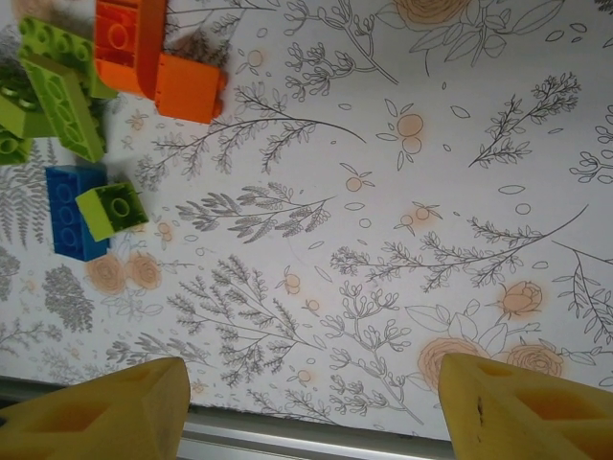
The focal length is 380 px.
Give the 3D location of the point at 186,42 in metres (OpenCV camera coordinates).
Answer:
(-0.073, -0.111, 0.220)

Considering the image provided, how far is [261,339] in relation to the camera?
258 millimetres

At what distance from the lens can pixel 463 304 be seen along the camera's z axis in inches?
8.06

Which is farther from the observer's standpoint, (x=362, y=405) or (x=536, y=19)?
(x=362, y=405)

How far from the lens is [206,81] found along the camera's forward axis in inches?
8.08

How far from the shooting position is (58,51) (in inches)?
8.85

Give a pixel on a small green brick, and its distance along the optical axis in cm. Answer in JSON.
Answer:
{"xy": [111, 207], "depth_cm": 24.5}

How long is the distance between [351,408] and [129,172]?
0.221 metres

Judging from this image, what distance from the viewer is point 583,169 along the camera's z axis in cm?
17.0

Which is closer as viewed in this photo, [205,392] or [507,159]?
[507,159]

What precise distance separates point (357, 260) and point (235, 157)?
0.097 m

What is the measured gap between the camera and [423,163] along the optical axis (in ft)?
0.632

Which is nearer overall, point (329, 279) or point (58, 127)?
point (329, 279)

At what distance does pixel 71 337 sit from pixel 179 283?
146mm

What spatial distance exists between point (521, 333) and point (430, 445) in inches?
3.77

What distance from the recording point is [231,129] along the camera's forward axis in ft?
0.738

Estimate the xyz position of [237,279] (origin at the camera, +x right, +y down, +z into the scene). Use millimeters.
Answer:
(-49, 33, 252)

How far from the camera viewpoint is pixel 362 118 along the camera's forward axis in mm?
197
